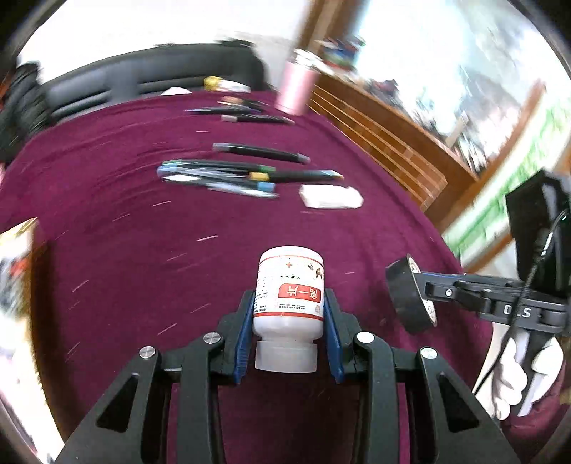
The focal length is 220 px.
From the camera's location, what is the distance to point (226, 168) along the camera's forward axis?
26.3cm

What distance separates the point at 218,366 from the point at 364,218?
0.276m

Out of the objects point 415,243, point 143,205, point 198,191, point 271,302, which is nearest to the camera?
point 271,302

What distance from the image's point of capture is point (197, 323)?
0.512 ft

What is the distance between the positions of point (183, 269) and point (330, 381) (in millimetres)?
160

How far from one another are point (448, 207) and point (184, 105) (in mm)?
993

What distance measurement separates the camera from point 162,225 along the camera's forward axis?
0.654 feet

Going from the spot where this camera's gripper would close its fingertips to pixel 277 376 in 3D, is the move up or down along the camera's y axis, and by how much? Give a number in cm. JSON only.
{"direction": "down", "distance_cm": 7.0}

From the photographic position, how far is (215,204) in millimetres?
236

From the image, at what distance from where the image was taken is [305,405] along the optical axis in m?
0.136

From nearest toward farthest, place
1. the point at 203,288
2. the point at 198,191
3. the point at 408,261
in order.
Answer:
the point at 408,261 → the point at 203,288 → the point at 198,191

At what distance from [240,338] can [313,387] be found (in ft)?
0.365

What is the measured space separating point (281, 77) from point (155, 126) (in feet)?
4.860

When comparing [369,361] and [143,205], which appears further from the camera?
[143,205]

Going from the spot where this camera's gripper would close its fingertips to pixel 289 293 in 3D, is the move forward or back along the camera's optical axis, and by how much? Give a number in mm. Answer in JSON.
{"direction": "back", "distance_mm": 38}

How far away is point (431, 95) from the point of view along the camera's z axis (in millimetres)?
678

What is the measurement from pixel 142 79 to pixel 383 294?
1.439 metres

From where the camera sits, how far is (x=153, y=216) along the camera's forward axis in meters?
0.202

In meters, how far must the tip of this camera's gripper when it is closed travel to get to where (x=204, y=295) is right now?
0.081

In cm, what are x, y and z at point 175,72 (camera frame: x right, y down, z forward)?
(-64.5, -98.6, 86.5)

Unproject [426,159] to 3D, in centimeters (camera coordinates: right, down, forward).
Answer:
(58.2, -34.1, 72.1)

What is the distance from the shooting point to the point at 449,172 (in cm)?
66.8

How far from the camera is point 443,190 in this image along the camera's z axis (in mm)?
720

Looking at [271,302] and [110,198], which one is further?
[110,198]

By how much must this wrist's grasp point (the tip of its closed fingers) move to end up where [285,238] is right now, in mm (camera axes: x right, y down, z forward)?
(0, -38, 104)

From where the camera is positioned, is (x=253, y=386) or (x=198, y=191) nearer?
(x=253, y=386)

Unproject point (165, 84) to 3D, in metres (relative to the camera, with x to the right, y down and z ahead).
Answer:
(-0.698, -0.905, 0.873)
